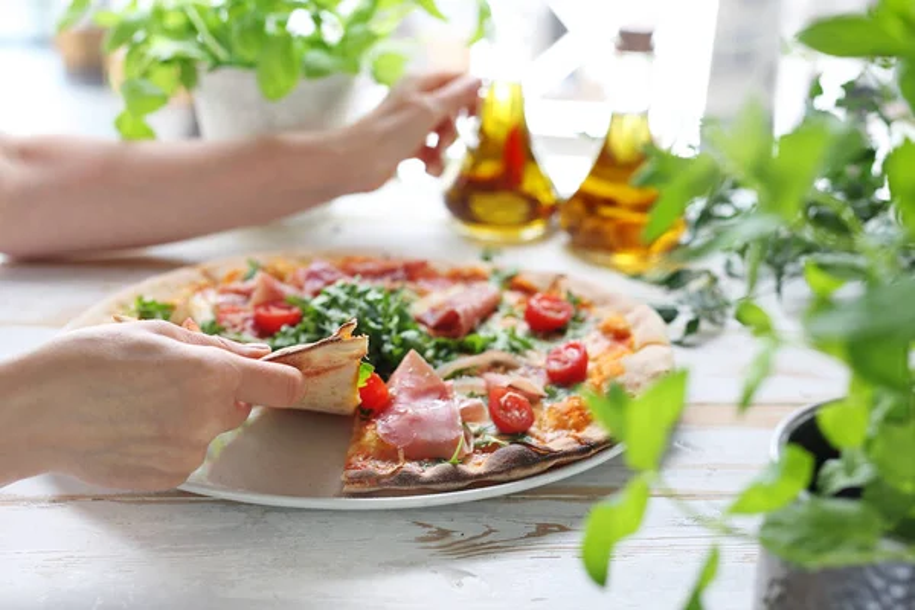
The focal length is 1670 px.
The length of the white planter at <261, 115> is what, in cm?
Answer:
11.4 centimetres.
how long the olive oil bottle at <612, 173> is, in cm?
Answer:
16.1 centimetres.
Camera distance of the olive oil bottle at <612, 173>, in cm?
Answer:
114.8 centimetres.
